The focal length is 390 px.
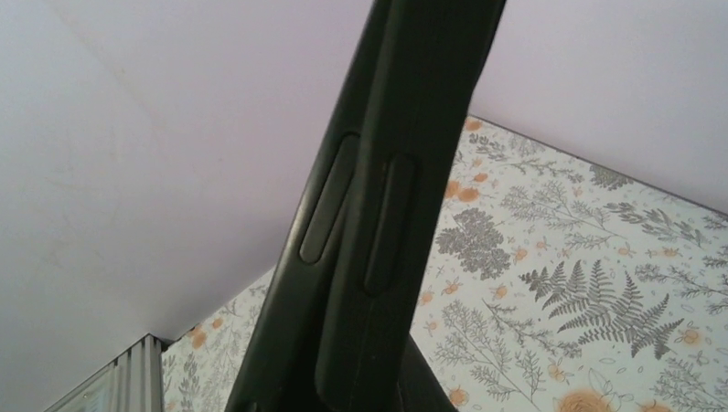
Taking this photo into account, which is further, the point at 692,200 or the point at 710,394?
the point at 692,200

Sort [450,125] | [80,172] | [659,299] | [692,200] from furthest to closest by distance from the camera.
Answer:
1. [80,172]
2. [692,200]
3. [659,299]
4. [450,125]

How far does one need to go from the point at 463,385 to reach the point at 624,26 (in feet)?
1.324

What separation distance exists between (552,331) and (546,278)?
67 millimetres

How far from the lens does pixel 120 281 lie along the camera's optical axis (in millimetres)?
658

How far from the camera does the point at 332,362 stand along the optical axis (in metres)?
0.053

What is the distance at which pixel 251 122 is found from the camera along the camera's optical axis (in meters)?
0.636

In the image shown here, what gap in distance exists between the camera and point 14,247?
1.856ft

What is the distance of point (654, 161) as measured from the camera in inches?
18.21

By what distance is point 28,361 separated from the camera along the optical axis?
0.651m

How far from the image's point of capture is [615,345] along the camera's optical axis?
38.0 centimetres

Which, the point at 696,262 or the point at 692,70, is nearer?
the point at 692,70

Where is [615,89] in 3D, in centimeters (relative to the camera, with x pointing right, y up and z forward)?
(28.7, 13.4, 44.7)

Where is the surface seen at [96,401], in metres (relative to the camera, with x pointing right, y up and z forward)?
(-0.458, -0.335, 0.661)

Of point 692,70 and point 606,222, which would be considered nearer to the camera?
point 692,70

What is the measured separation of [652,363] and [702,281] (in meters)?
0.102

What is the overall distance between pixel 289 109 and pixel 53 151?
0.336 m

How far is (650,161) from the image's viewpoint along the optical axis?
46.8 centimetres

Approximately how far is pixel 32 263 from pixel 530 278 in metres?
0.712

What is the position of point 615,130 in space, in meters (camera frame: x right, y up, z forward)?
(0.312, 0.094, 0.483)

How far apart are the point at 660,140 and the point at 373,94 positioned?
1.687 ft

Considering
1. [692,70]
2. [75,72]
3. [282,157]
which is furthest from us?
[282,157]

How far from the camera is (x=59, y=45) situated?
1.603 feet
